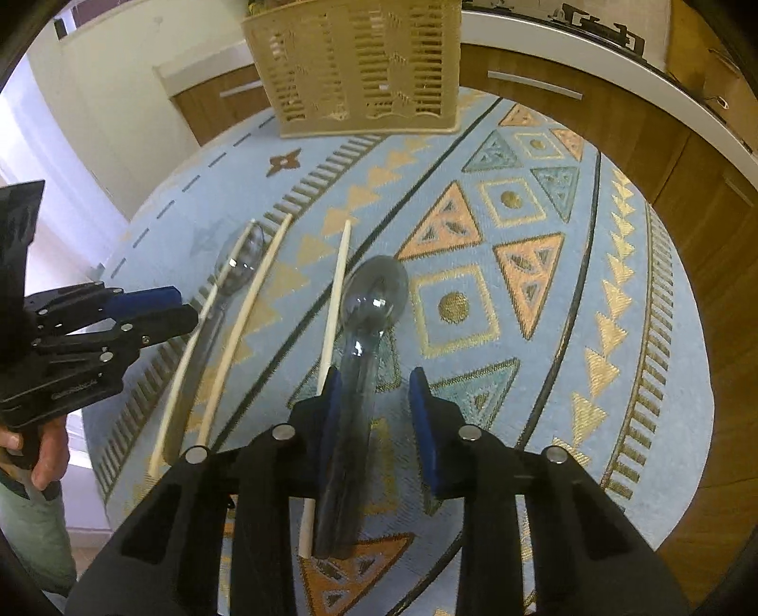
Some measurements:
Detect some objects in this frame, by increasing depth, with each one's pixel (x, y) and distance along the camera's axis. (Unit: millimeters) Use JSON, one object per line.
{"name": "wooden chopstick", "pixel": [307, 522], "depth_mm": 113}
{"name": "wooden chopstick", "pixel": [168, 423], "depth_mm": 141}
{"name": "wooden chopstick", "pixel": [237, 330], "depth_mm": 162}
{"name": "clear plastic spoon", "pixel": [375, 296], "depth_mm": 164}

